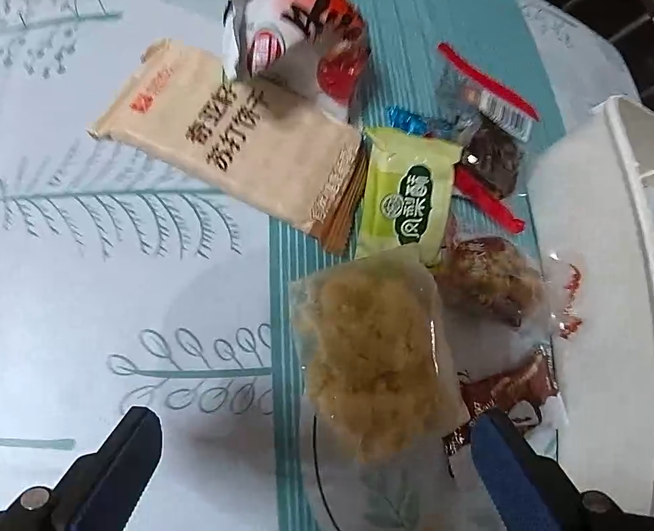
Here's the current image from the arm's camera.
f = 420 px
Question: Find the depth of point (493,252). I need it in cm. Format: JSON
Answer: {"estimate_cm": 20.1}

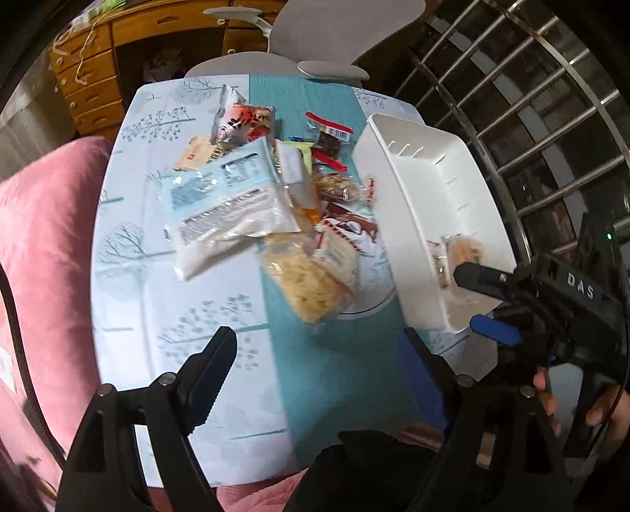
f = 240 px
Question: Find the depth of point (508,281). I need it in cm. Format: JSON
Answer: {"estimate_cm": 11.3}

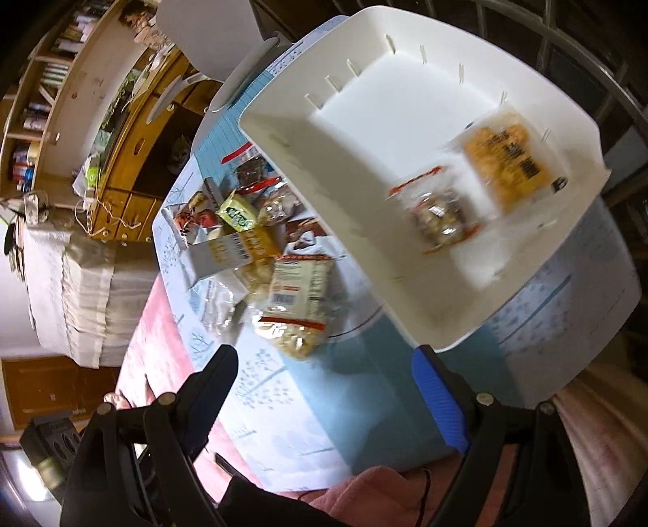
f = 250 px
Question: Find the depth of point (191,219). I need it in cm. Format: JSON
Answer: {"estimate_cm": 32.1}

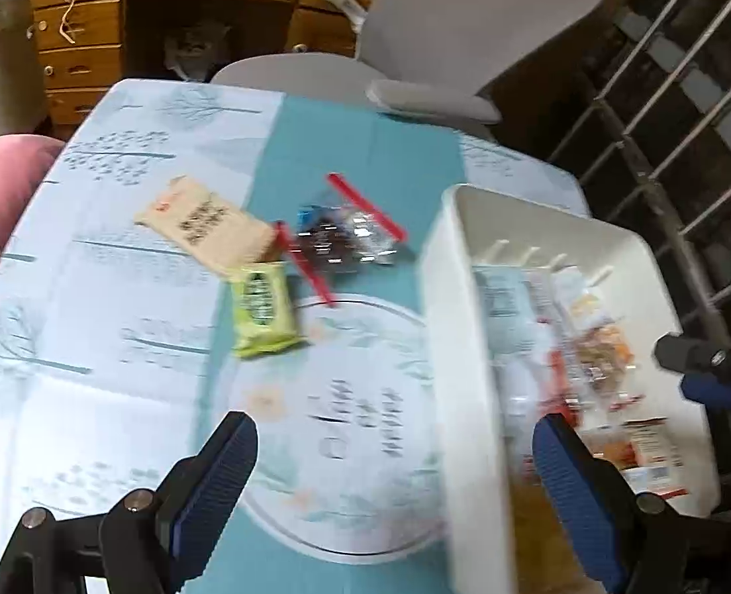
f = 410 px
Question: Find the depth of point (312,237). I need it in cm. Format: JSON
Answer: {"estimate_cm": 32.2}

